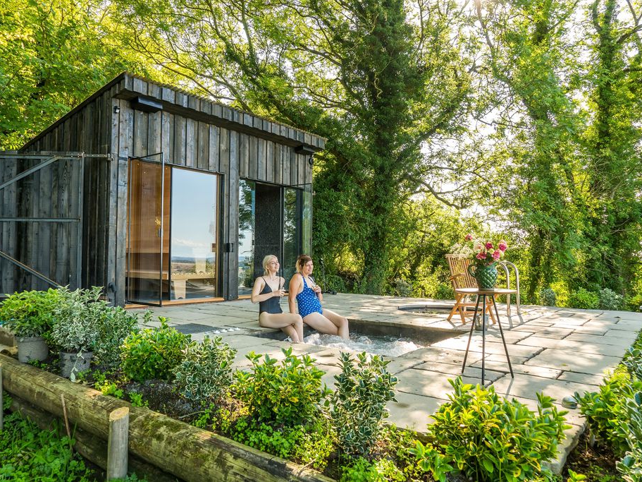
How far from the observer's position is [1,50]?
29.0 ft

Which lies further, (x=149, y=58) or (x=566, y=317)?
(x=149, y=58)

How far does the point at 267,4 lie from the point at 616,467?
1314 cm

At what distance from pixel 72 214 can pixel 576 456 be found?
6.35m

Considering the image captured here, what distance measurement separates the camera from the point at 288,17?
1235cm

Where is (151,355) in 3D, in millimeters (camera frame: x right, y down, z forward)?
(-1105, 746, 2853)

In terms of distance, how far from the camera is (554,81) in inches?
462

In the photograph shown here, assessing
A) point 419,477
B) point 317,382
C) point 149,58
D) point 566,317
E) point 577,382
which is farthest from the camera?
point 149,58

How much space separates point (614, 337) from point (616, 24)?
1291 centimetres

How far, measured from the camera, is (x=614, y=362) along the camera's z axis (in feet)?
10.9

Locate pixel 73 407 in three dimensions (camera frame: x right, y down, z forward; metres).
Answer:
(-1.51, 1.02, 2.67)

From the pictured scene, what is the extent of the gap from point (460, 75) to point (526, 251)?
5367 millimetres

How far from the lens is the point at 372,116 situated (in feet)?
38.5

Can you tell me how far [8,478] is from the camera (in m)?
2.61

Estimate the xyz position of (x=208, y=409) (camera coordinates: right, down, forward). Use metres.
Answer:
(-0.63, 0.94, 2.44)

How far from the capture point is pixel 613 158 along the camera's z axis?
41.4ft

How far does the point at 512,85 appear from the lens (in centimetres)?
1169

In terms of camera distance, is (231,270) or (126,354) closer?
(126,354)

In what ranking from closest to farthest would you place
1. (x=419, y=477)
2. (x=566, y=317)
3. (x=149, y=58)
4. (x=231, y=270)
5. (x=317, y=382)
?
(x=419, y=477)
(x=317, y=382)
(x=566, y=317)
(x=231, y=270)
(x=149, y=58)

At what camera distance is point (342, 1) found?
39.4 feet

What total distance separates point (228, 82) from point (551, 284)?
11150mm

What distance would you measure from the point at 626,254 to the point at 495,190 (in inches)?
178

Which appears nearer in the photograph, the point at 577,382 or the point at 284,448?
the point at 284,448
